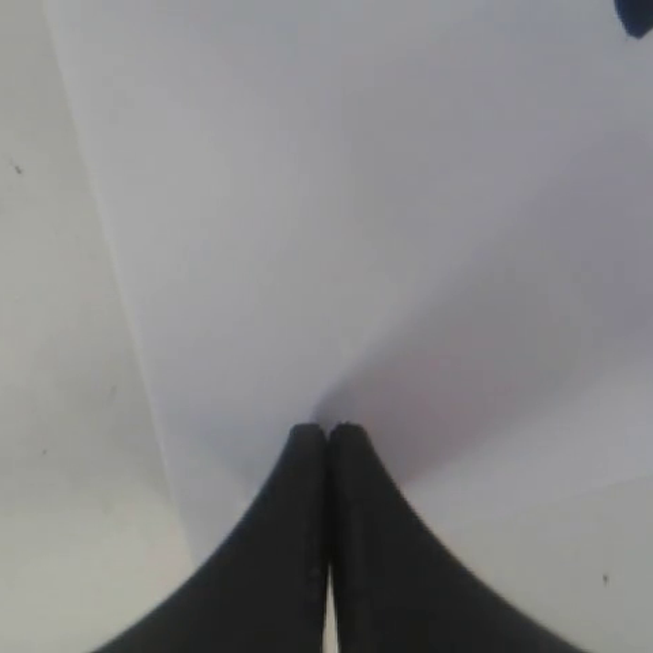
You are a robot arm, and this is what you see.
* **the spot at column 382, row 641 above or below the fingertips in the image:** Below.
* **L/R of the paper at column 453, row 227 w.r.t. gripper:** Right.
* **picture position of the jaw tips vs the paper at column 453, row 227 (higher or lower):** Lower.
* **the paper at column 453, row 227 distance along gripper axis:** 0.8 in.
